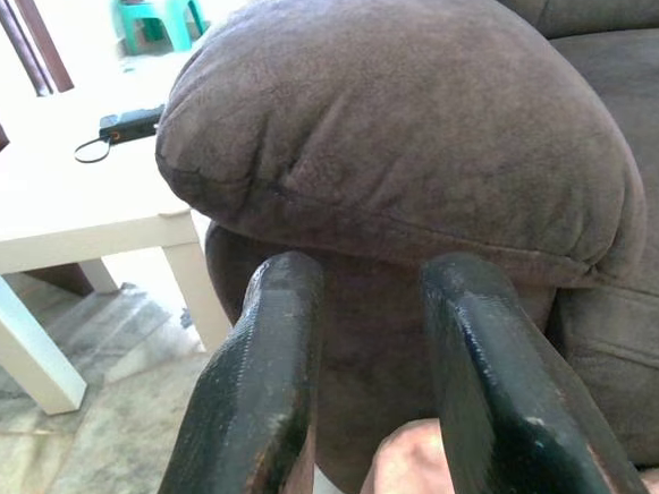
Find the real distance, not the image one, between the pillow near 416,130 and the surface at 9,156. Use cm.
74.2
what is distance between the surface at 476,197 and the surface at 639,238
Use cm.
9.9
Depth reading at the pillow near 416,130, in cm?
18.8
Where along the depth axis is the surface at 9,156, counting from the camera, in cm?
70.5
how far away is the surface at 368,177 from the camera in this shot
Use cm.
19.3
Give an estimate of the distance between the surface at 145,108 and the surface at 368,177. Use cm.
65.7
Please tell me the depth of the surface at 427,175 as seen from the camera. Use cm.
19.1
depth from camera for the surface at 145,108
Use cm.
73.7
